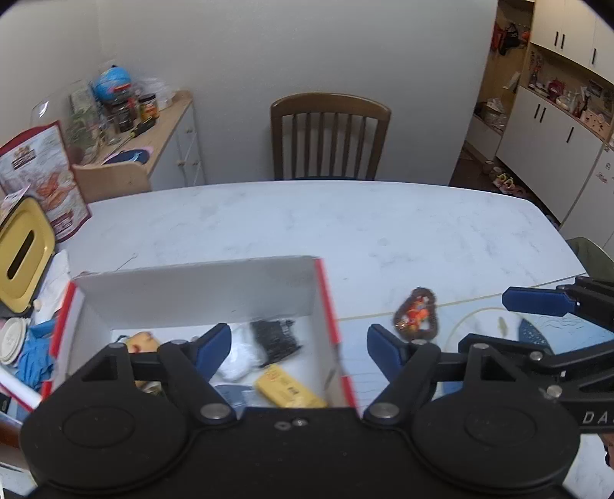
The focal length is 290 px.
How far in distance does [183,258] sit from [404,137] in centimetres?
110.1

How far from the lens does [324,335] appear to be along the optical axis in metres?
0.259

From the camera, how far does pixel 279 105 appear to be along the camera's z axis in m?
0.850

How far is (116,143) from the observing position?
0.604 meters

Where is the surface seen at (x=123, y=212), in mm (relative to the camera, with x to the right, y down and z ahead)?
(-335, -91, 447)

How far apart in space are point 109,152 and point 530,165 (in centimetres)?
263.8

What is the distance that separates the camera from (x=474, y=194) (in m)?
0.557

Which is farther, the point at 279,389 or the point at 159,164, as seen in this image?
the point at 159,164

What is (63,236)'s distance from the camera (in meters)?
0.385

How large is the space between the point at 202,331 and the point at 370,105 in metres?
0.914

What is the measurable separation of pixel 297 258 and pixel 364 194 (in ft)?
0.992

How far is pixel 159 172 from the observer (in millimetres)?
569

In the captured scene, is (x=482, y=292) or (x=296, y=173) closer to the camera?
(x=482, y=292)

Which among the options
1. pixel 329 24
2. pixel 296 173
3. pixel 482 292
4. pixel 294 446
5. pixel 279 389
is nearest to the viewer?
pixel 294 446

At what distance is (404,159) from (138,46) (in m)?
1.211

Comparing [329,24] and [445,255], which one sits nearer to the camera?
[445,255]

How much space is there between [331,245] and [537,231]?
51.0 cm

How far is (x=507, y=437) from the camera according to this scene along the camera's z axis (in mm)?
41

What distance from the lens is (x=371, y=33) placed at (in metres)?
0.759

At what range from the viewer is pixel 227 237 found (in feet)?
1.409

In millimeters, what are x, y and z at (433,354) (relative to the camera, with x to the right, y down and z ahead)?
(44, 32, 86)

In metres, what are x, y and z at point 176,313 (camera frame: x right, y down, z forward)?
(-0.145, 0.060, 0.298)

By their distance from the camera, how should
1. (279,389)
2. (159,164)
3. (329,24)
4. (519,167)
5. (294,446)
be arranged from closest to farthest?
(294,446), (279,389), (159,164), (329,24), (519,167)
